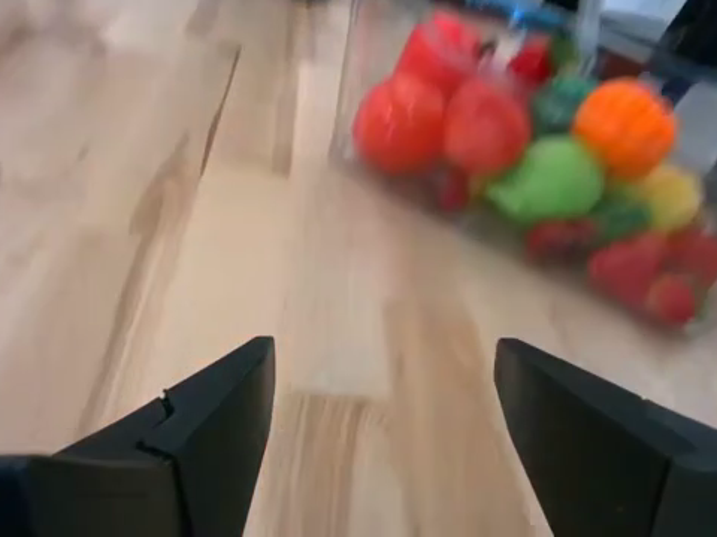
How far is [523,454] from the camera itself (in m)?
0.094

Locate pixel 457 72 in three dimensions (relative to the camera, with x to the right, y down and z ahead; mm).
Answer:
(53, -106, 264)

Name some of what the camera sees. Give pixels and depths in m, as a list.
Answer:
- produce (535, 149): 0.254 m

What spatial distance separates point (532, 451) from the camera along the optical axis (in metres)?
0.090

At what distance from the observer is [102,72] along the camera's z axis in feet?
0.920

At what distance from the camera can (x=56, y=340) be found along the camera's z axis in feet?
0.517

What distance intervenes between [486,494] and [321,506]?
0.188ft

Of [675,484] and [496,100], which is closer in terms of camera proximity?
[675,484]

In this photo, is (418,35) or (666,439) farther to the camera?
(418,35)

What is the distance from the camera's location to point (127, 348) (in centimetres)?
16.3

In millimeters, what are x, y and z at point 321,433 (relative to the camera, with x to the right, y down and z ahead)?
(-12, 56, 162)

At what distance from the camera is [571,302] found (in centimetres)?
25.1

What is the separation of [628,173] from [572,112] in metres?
0.051

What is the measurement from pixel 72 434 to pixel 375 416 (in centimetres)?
9.7

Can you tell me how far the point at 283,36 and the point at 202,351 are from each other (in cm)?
31.2

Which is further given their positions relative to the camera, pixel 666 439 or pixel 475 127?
pixel 475 127

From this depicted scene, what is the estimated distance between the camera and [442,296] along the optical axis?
0.227 metres

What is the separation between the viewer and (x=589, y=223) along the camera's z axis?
26.0 cm
